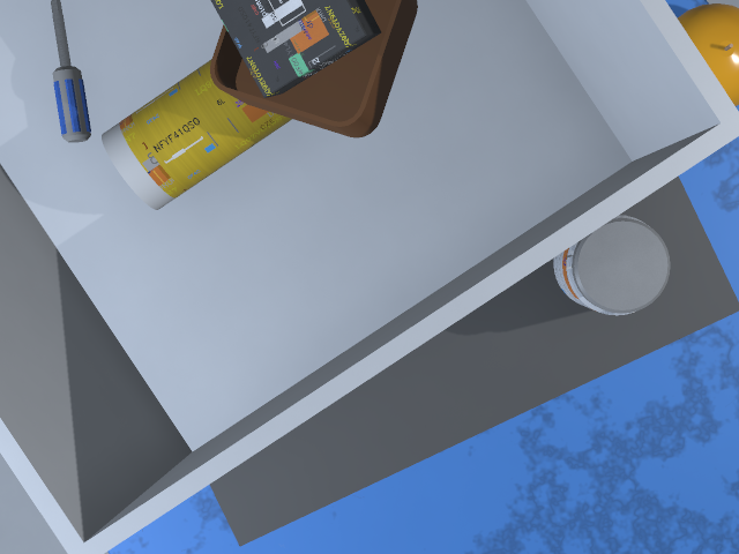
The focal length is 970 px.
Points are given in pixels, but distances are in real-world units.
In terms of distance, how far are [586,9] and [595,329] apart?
0.774 ft

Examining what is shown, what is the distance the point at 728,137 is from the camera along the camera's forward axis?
468 mm

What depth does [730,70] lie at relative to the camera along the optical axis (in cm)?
61.8

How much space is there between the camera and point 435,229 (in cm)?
69.6

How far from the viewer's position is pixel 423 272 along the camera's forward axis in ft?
2.288

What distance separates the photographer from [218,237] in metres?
0.707

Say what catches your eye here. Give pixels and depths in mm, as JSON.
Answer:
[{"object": "jar", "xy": [616, 267], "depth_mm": 597}, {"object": "screwdriver", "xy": [68, 87], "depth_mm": 690}]

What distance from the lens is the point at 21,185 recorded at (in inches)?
28.19

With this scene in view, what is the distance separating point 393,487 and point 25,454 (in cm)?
29.0

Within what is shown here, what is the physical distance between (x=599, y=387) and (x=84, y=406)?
0.352 metres

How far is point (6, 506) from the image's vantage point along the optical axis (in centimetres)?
150.0

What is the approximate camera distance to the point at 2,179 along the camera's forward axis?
702 mm

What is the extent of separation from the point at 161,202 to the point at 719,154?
393 mm

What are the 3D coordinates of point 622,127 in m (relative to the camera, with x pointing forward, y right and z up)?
(0.650, 0.171, 0.101)

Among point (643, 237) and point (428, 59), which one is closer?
point (643, 237)

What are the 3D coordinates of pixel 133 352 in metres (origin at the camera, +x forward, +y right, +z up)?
(0.714, -0.172, -0.055)
